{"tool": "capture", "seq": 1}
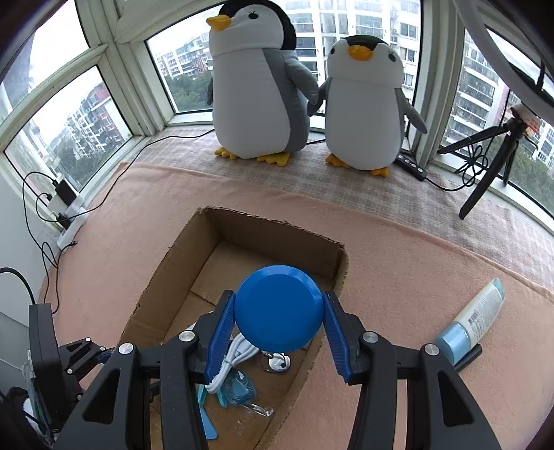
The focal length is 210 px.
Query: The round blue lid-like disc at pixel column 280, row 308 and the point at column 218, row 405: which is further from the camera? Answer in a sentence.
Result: It would be the point at column 218, row 405.
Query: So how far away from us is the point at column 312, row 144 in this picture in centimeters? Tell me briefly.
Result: About 36.4 centimetres.
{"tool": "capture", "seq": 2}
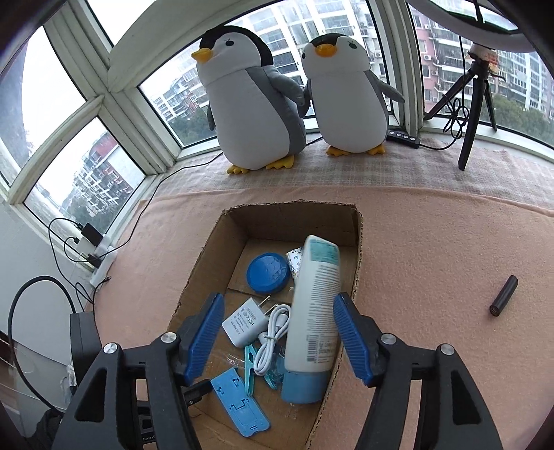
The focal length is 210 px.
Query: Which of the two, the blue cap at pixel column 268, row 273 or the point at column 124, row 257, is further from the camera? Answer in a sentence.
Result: The point at column 124, row 257 is the more distant one.
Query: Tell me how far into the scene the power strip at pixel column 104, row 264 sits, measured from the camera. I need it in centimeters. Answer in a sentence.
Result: That's 42.4 centimetres.
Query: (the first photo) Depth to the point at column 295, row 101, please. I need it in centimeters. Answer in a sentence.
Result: It's 27.2 centimetres away.
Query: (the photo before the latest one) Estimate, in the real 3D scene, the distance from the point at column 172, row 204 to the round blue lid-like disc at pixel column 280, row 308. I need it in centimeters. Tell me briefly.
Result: Best guess: 30.3 centimetres.
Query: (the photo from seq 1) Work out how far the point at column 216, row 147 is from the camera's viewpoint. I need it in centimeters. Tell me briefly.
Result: Maybe 40.4 centimetres.
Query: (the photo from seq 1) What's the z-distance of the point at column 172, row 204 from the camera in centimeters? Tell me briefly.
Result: 32.9 centimetres.
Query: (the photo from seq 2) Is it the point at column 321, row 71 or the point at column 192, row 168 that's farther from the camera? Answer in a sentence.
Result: The point at column 192, row 168 sits farther back.
